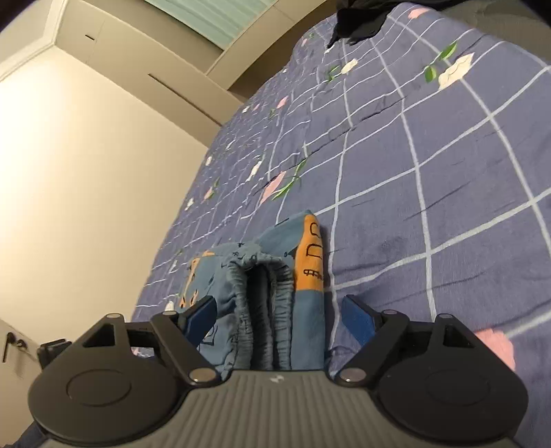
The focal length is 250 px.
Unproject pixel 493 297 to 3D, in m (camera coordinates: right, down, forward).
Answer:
(0.092, 0.025, 0.079)

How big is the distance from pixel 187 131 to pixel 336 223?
6.747ft

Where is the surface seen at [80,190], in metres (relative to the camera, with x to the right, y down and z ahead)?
(-1.213, -0.300, 1.195)

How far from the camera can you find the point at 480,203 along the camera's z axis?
0.326ft

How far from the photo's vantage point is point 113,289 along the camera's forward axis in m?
1.22

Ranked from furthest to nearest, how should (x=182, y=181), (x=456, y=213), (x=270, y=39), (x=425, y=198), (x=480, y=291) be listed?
1. (x=182, y=181)
2. (x=270, y=39)
3. (x=425, y=198)
4. (x=456, y=213)
5. (x=480, y=291)

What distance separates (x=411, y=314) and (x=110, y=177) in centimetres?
176.1

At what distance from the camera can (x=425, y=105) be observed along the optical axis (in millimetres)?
167

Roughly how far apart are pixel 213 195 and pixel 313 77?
33.6 cm

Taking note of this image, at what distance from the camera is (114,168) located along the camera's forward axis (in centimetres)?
139.4

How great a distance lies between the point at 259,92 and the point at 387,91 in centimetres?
93.9

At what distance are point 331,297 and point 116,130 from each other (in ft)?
6.37

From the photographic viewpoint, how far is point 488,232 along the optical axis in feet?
0.30

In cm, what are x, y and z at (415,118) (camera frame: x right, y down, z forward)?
(11.2, -9.9, 17.2)

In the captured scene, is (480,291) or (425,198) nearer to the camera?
(480,291)

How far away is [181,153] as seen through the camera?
5.894 feet

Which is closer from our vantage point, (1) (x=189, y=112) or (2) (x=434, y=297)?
(2) (x=434, y=297)

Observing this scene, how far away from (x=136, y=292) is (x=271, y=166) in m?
1.34

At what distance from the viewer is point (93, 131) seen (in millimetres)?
1308

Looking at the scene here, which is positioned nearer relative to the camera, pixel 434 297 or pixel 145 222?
pixel 434 297

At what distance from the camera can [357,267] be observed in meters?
0.15

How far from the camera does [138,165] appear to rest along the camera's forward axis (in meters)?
1.53

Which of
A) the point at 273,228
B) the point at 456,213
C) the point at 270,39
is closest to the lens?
the point at 456,213
